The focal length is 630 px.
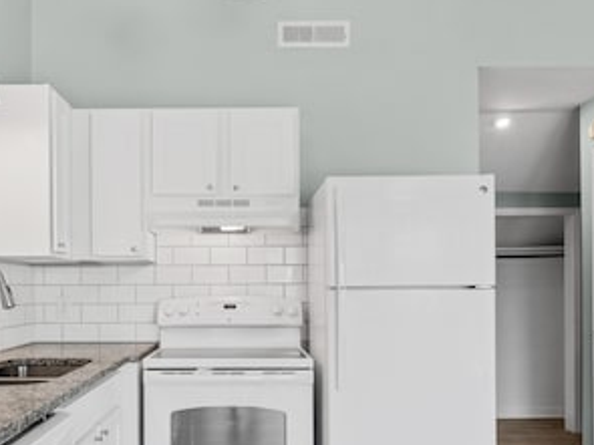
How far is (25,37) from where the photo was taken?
3466mm

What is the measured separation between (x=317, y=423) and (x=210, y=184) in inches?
51.5

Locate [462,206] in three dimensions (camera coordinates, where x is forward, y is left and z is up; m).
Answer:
(2.84, -0.70, 0.06)

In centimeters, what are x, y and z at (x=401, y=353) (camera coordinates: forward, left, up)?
(274, -45, -57)

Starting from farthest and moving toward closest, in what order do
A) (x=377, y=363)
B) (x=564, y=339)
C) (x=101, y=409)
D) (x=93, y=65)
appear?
(x=564, y=339) > (x=93, y=65) > (x=377, y=363) > (x=101, y=409)

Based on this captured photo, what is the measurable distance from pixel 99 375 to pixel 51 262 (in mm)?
1360

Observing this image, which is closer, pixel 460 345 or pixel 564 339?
pixel 460 345

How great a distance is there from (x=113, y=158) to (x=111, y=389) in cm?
129

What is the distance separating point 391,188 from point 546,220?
3327mm

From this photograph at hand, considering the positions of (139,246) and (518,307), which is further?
(518,307)

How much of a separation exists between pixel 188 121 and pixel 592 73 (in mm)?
2416

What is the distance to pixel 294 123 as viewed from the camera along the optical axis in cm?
329

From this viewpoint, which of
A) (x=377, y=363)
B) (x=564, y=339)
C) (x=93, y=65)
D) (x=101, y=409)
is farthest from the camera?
(x=564, y=339)

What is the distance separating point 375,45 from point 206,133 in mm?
1169

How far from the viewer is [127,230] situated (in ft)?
10.5

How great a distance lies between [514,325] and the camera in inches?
228

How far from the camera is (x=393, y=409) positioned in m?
2.72

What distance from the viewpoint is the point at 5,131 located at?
113 inches

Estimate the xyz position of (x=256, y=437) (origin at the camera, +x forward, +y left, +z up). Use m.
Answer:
(2.72, 0.18, -0.96)

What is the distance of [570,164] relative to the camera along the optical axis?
17.1 feet

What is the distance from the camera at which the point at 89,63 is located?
358 cm

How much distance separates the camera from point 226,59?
3.65 m
